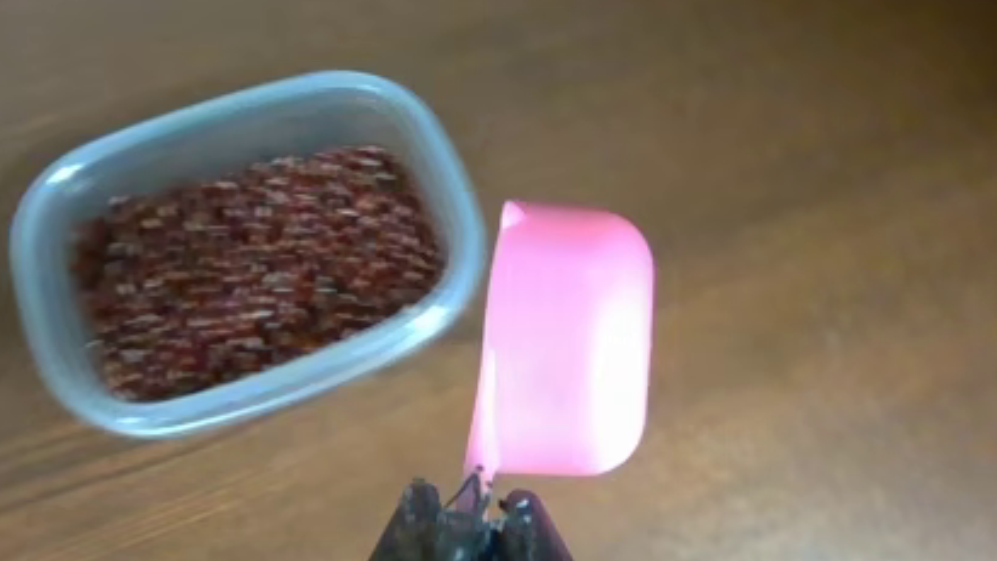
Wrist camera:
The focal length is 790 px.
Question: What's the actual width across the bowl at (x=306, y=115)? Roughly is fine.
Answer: Approx. 16 centimetres.

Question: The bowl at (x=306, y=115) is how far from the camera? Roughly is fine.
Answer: Approx. 32 centimetres.

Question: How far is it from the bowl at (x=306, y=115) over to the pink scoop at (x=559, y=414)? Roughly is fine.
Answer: Approx. 25 centimetres.

